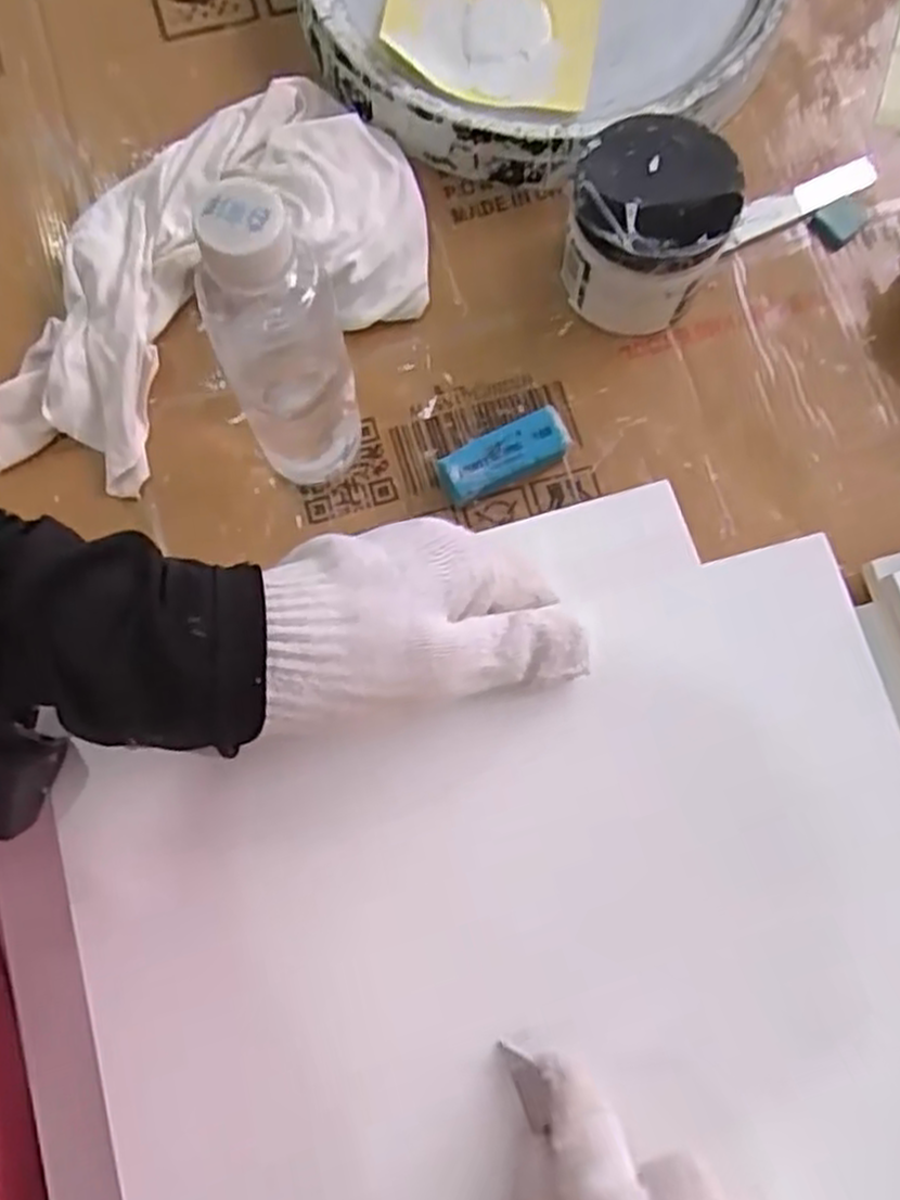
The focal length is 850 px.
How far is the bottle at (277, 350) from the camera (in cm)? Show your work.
Opposite edges: (226, 178), (328, 483)
Actual size ≈ 13.9 cm
Size in pixels = √((328 - 226)² + (483 - 178)²) = 322 px
Depth = focal length · actual size / size in pixels = 850 · 13.9 / 322 = 36.7 cm
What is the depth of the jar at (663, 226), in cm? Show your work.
Opposite edges: (649, 114), (649, 335)
Actual size ≈ 11.7 cm
Size in pixels = 335 - 114 = 221 px
Depth = focal length · actual size / size in pixels = 850 · 11.7 / 221 = 45.0 cm
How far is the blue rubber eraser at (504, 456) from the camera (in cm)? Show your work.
Opposite edges: (441, 486), (565, 427)
Actual size ≈ 7.4 cm
Size in pixels = √((565 - 441)² + (486 - 427)²) = 137 px
Depth = focal length · actual size / size in pixels = 850 · 7.4 / 137 = 45.9 cm
